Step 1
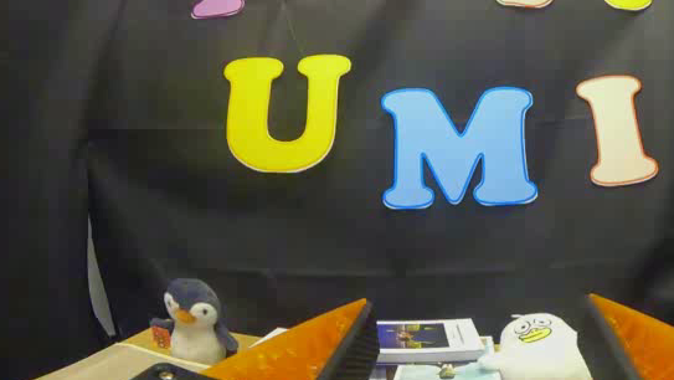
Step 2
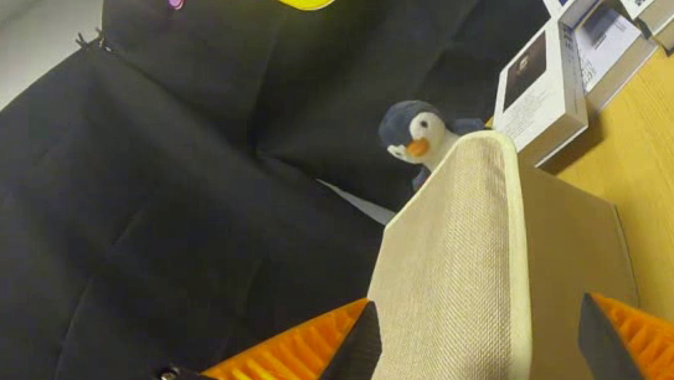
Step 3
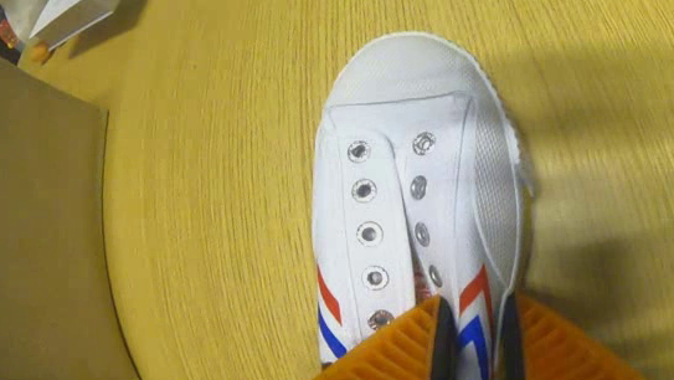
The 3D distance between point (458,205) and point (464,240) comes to 1.3cm.
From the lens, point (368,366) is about 10.7cm away.
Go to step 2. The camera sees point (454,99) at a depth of 91.3cm.
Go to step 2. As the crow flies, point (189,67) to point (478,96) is 84.4cm.
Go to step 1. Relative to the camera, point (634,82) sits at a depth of 74.9cm.
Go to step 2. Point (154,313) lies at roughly 85.7cm from the camera.
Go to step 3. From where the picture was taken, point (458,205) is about 12.9cm away.
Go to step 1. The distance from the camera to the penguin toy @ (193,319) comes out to 64.5cm.
